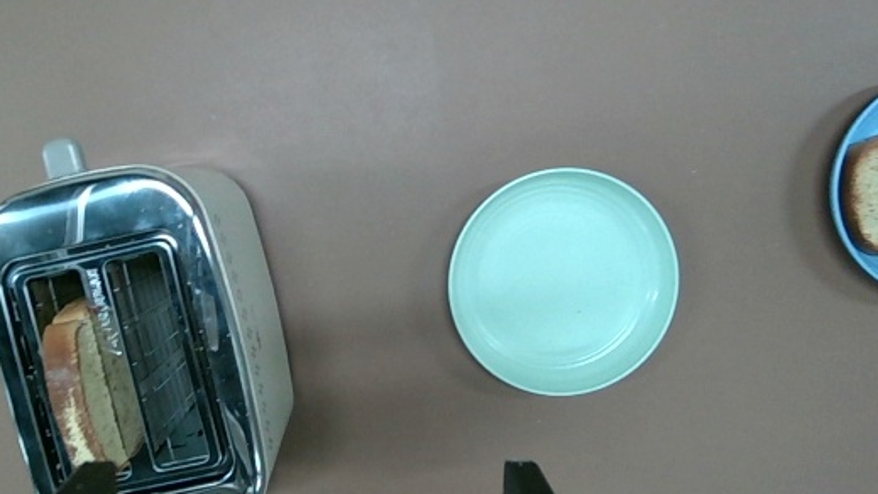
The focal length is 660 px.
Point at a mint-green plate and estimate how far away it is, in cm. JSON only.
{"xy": [564, 263], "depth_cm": 57.8}
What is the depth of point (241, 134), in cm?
57.9
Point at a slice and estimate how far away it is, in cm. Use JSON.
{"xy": [90, 388], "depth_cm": 38.1}
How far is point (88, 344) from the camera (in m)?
0.394
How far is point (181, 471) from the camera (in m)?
0.419
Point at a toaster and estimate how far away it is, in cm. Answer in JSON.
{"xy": [158, 246], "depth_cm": 40.5}
